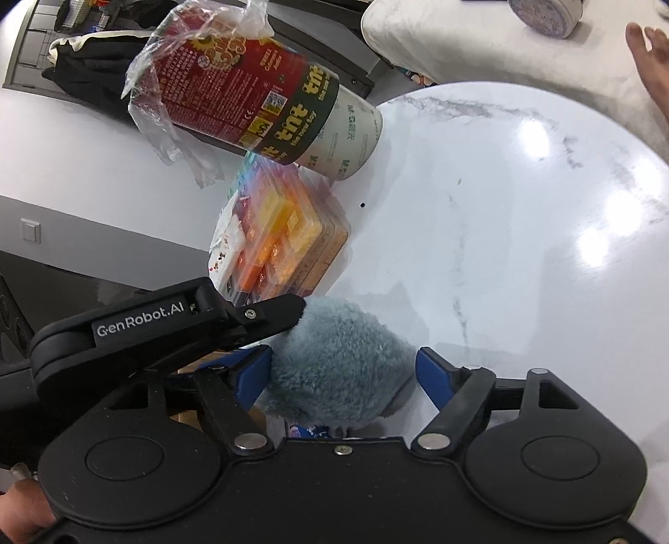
From the camera's point of view, is pixel (x=482, y=124) more than 24 cm away? Answer yes or no.
no
Report the depth value at pixel (x=132, y=142). In centimeters, please. Number only.
110.7
checking depth order, pixel (x=409, y=389) or pixel (x=500, y=52) nearer the camera?
pixel (x=409, y=389)
